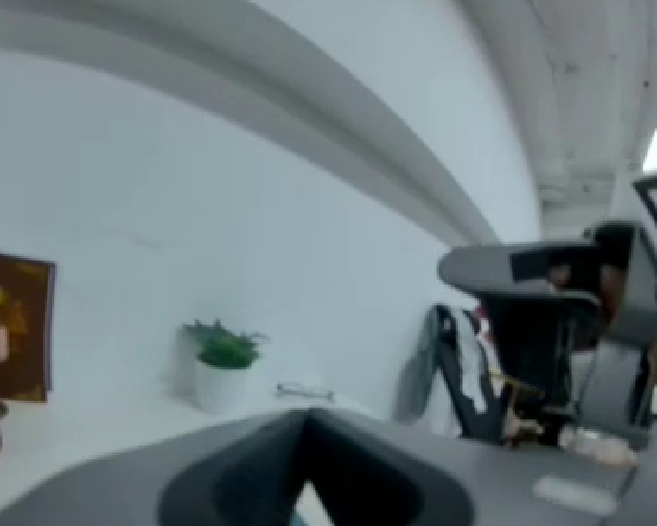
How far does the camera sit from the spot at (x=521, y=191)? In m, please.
Along the camera's viewing axis, the spot at (x=521, y=191) is 2.026 m out.
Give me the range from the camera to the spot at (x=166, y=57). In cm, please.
The spot at (x=166, y=57) appears at a camera distance of 38.3 cm.
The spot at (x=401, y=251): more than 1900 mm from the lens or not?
no
